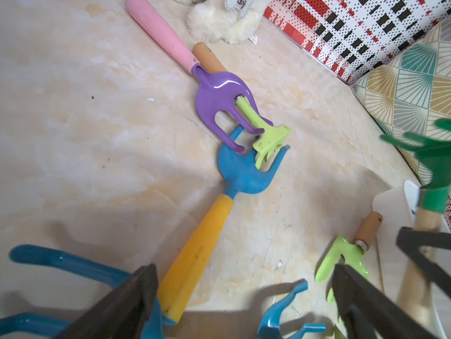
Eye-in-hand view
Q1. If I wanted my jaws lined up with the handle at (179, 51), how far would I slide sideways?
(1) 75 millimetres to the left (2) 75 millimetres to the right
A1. 1

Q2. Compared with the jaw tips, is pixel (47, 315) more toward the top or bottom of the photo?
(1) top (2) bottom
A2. 2

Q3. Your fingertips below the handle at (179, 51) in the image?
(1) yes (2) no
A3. 1

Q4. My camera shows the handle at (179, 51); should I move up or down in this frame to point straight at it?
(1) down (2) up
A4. 2

